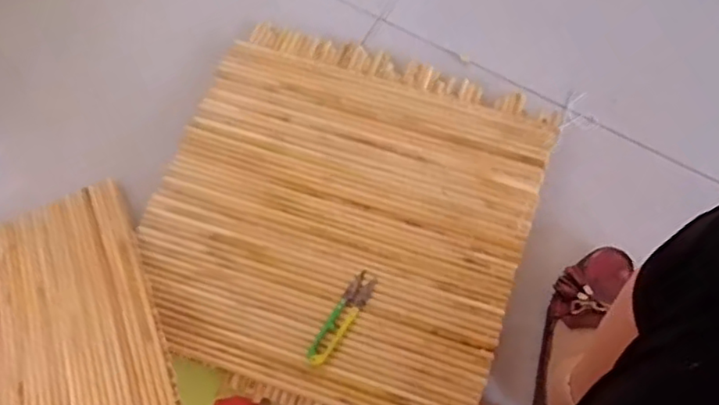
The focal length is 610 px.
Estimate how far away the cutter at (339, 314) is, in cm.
71.0
